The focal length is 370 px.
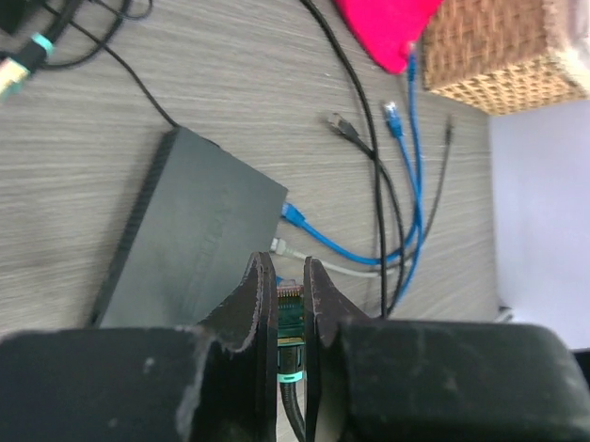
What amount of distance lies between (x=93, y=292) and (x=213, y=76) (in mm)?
175

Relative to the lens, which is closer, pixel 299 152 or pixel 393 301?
pixel 299 152

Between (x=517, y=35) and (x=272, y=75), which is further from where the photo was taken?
(x=517, y=35)

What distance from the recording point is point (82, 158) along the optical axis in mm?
223

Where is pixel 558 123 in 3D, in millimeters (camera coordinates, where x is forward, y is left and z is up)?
(598, -434, 160)

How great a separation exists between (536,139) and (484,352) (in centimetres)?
72.4

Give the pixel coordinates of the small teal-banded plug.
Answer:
(292, 310)

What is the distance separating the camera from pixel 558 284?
62.6 centimetres

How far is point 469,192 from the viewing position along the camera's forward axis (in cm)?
58.1

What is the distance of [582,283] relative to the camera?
0.602 m

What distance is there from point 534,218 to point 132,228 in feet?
2.170

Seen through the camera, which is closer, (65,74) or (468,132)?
(65,74)

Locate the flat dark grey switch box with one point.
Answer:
(199,229)

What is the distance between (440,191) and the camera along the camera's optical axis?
0.519m

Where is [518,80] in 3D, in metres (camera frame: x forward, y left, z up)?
(0.462, -0.284, 0.178)

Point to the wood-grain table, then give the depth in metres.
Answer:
(61,181), 0.215 metres

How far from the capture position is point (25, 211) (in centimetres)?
20.4

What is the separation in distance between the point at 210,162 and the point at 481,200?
1.693ft

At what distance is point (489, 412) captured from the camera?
1.16 inches

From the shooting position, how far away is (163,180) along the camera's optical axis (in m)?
0.229
